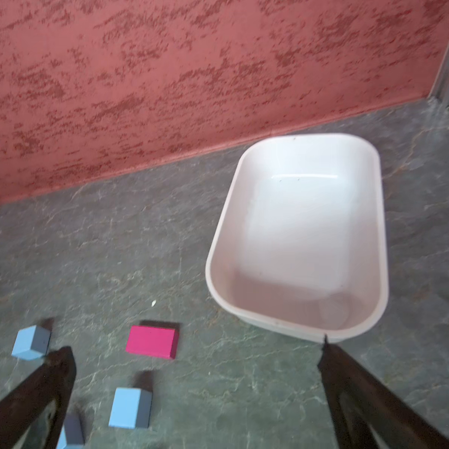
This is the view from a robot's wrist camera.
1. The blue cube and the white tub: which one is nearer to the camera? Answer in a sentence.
When the blue cube and the white tub are compared by distance to the camera, the closer is the blue cube.
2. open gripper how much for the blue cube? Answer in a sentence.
The blue cube is approximately 4.0 cm in width.
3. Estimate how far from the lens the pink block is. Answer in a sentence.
The pink block sits 29.9 cm from the camera.
